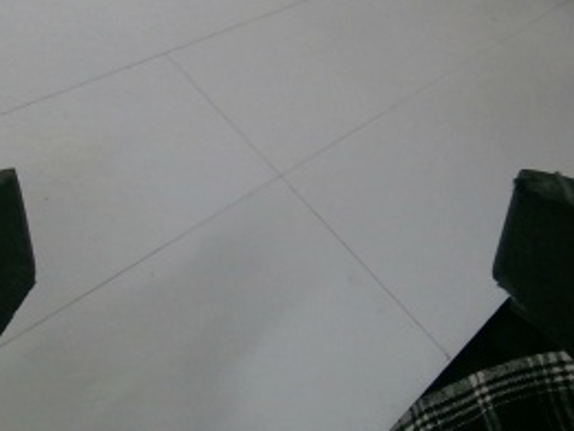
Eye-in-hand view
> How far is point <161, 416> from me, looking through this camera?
I'd estimate 15.6 cm.
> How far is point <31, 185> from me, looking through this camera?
I'd estimate 18.5 cm.
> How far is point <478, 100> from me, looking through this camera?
I'd estimate 30.2 cm.
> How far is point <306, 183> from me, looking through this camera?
I'd estimate 22.9 cm.
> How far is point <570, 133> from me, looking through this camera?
I'd estimate 31.1 cm.
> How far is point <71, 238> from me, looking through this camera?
I'd estimate 17.9 cm.
